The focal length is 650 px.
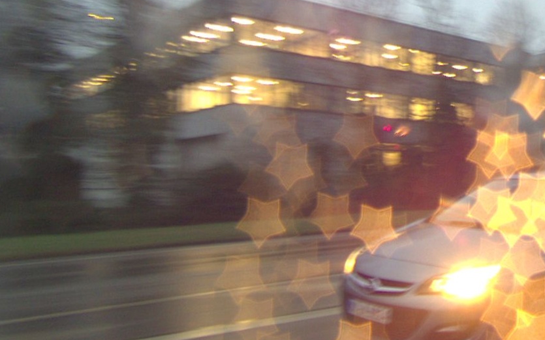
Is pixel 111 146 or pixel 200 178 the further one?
pixel 200 178

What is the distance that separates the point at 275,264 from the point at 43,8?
10.5 m

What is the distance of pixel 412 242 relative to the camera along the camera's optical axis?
5.26m

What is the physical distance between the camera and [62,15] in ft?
58.4

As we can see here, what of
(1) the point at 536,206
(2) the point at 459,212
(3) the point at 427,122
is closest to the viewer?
(2) the point at 459,212

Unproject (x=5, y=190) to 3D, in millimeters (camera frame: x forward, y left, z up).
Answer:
(18597, 6726, -498)

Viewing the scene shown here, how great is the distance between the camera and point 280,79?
23.8 m

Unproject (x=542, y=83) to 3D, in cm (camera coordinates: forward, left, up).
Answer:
(3211, -1415, 440)

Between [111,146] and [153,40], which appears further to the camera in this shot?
[153,40]

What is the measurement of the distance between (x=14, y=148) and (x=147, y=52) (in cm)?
488

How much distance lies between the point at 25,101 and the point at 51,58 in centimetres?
397

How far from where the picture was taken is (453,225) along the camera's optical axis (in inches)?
215

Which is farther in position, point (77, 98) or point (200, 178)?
point (200, 178)

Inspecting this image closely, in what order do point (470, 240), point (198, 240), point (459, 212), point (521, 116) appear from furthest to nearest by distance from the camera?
point (521, 116), point (198, 240), point (459, 212), point (470, 240)

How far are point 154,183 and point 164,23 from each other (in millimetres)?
5478

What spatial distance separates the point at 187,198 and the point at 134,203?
2722 mm

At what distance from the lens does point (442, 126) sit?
27988 mm

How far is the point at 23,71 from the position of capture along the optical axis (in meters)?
18.7

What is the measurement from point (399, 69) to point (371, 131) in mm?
2791

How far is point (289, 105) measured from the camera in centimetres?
2664

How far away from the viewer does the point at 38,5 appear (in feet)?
57.1

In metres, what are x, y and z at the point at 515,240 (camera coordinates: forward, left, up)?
(4.77, -1.87, -0.53)

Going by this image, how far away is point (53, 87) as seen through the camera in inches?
752
